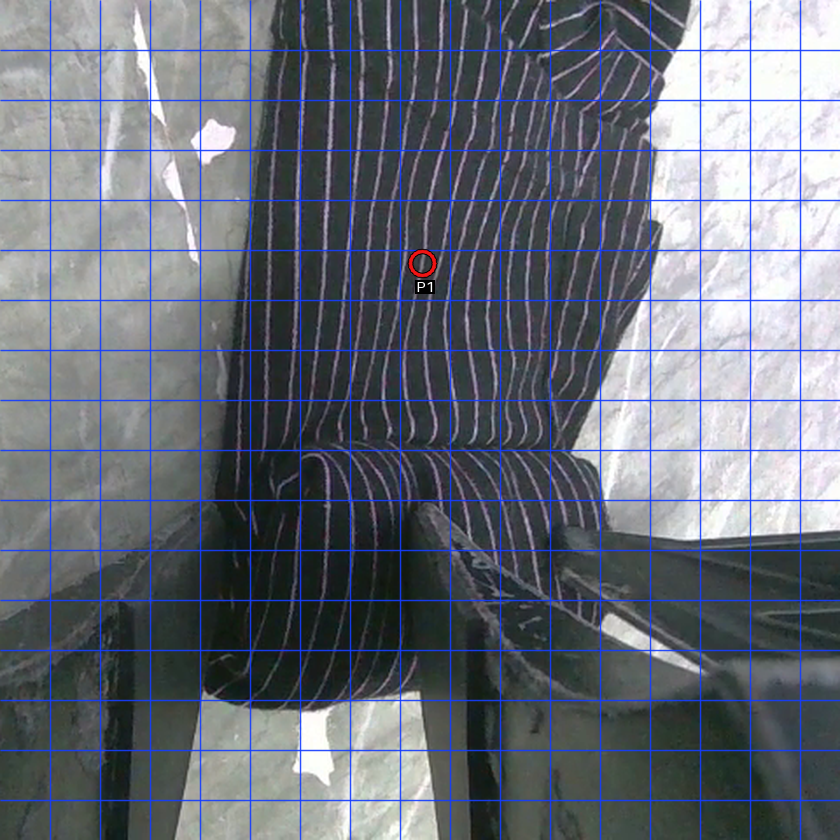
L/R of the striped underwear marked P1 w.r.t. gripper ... right
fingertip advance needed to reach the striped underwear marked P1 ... 2.0 in
